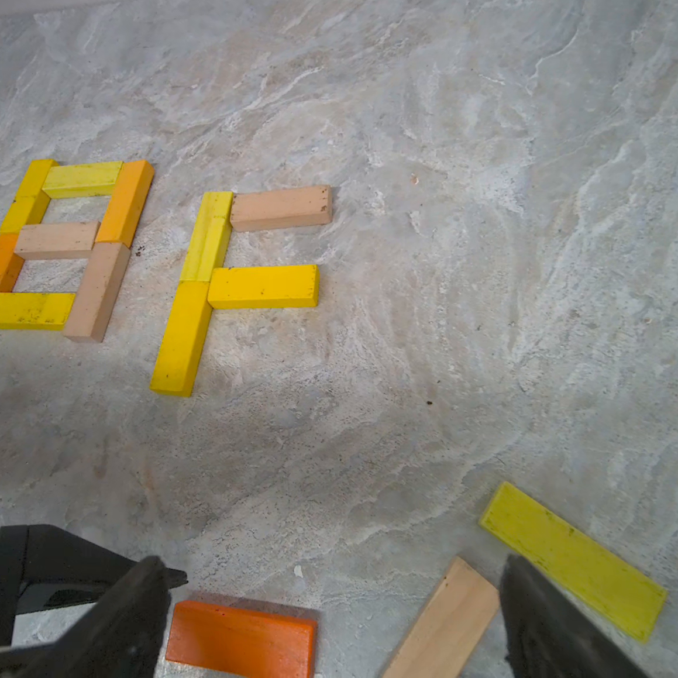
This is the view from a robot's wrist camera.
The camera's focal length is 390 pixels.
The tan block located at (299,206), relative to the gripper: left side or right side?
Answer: left
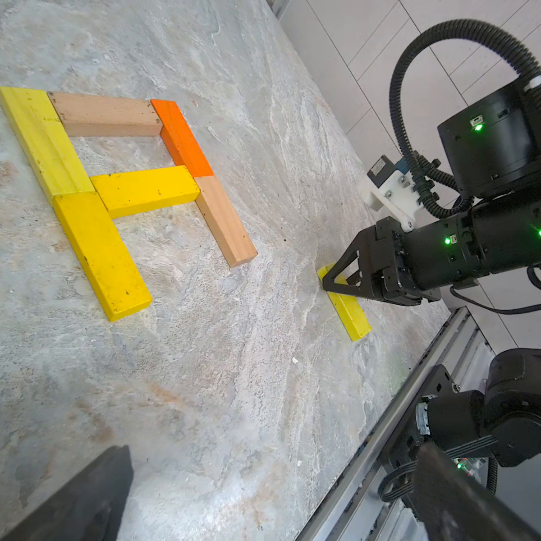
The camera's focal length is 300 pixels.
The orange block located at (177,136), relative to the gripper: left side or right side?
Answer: left
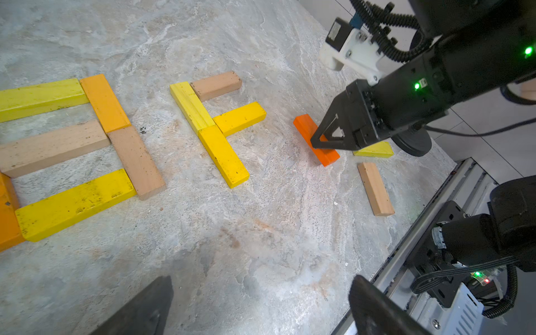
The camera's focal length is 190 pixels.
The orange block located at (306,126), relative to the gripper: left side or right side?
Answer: right
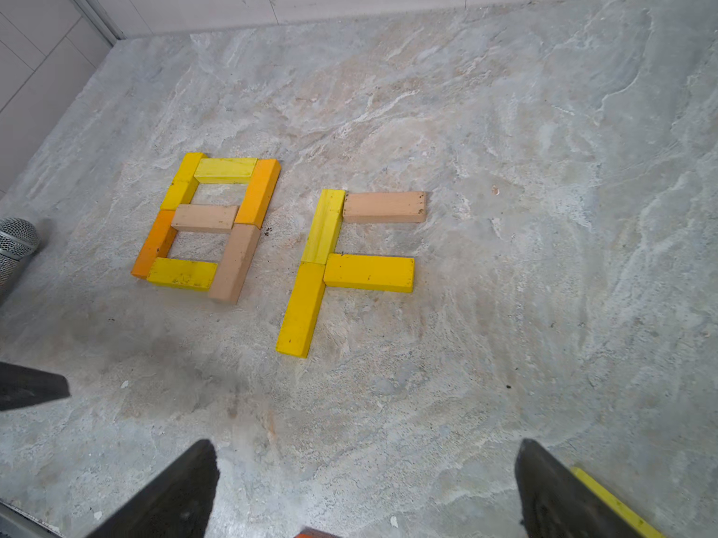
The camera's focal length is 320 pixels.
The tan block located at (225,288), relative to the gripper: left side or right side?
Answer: left
